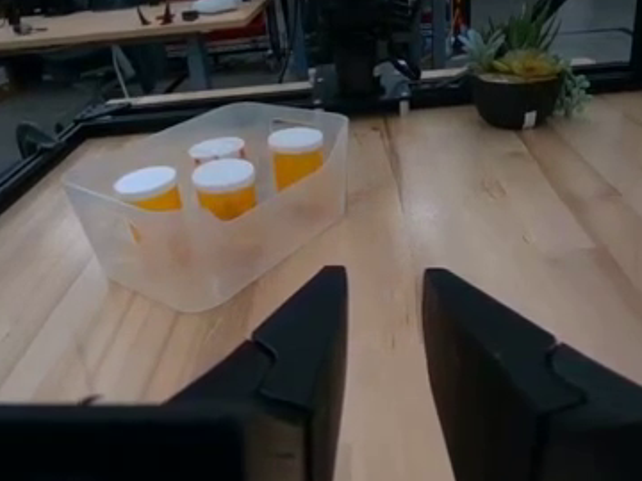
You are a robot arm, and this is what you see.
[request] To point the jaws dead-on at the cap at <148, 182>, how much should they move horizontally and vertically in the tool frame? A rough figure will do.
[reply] The in-plane displacement from the gripper axis to the cap at <148, 182> amounts to 6 inches to the left and 3 inches down.
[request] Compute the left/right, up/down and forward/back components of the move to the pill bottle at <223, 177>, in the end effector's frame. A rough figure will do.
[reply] It's 4 inches to the left, 3 inches down and 12 inches forward.
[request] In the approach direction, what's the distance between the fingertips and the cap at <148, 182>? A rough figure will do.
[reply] Roughly 12 inches.
